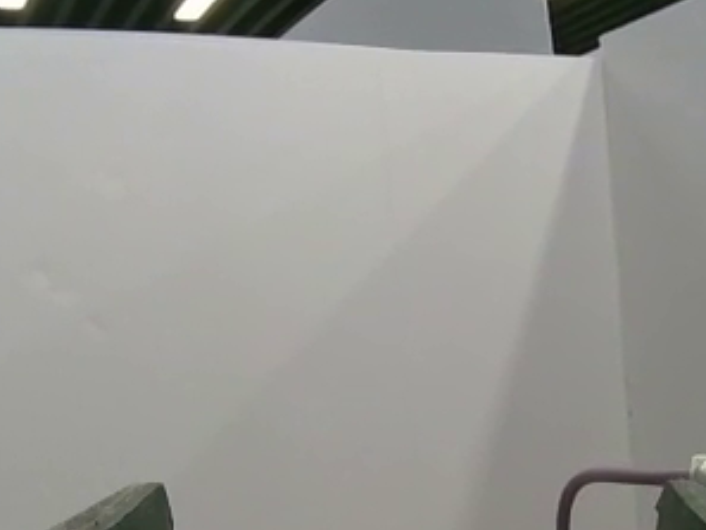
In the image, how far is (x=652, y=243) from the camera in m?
1.087

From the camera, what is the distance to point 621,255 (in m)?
1.132

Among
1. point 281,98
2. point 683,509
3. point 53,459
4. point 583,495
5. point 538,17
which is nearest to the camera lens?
point 683,509

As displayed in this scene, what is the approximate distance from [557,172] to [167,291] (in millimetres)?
481

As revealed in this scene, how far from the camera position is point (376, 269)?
3.325 feet

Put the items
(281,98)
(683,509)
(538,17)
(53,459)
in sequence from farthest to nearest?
(538,17), (281,98), (53,459), (683,509)

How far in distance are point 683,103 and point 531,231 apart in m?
0.218

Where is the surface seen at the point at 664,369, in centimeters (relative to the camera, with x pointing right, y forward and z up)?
(36.5, 106.8, -12.2)

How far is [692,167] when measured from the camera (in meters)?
1.030

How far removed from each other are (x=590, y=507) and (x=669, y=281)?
11.25 inches

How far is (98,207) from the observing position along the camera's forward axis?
0.915m

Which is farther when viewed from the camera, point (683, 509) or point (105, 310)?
point (105, 310)

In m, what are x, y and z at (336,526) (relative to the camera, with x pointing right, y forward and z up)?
(-0.018, 0.964, -0.276)

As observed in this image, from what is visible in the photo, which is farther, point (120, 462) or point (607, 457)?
point (607, 457)

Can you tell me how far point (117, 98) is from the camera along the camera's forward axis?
93.7 cm

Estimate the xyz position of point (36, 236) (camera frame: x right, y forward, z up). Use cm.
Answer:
(-29.0, 89.0, 2.4)

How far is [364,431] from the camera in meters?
0.988

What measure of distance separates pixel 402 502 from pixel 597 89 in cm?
55.3

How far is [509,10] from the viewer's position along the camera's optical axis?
4.177 feet

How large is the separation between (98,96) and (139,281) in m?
0.179

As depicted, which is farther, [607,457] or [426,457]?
[607,457]

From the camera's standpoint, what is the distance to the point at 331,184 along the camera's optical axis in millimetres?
1008

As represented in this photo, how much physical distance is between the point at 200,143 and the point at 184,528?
0.381 m
